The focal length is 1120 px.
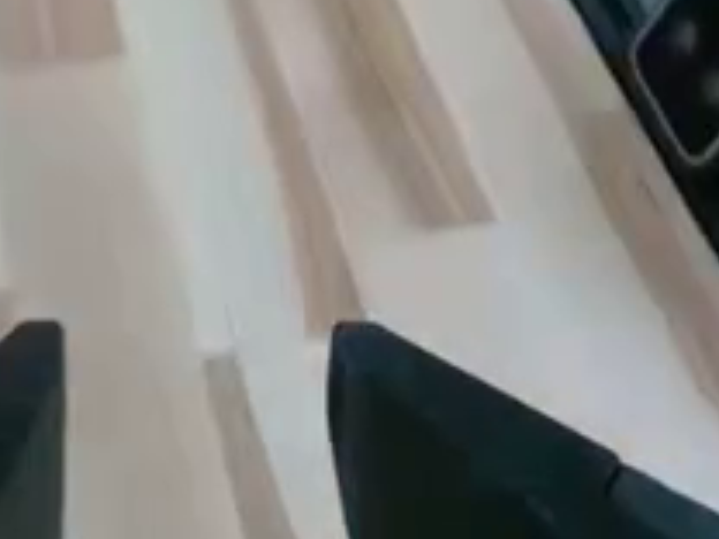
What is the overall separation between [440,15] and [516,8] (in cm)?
2.5

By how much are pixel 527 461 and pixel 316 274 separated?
0.22 metres

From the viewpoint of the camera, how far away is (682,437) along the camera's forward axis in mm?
294

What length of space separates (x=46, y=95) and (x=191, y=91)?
42mm

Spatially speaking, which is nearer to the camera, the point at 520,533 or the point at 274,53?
the point at 520,533

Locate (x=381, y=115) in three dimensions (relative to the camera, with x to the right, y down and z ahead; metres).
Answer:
(0.005, -0.045, 0.330)

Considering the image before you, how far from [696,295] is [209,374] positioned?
13.0cm

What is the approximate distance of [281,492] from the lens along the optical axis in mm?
263

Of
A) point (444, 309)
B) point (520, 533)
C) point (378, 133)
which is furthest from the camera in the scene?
point (378, 133)

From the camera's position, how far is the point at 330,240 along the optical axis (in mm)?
303

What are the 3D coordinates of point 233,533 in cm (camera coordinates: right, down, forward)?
(-2.9, 5.9, 25.5)

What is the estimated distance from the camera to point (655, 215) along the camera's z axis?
330 mm

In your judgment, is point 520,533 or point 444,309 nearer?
point 520,533

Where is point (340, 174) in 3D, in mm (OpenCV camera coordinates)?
(-7, -27, 316)

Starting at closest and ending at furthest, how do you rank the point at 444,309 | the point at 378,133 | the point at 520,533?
the point at 520,533, the point at 444,309, the point at 378,133

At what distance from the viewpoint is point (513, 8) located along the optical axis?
366 mm

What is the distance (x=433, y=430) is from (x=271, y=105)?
248 mm

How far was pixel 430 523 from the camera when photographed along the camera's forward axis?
8.6cm

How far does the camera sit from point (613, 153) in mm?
340

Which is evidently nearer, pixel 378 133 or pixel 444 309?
pixel 444 309

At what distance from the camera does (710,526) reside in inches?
2.94

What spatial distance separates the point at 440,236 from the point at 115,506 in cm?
11.4

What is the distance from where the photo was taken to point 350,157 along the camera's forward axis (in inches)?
12.59
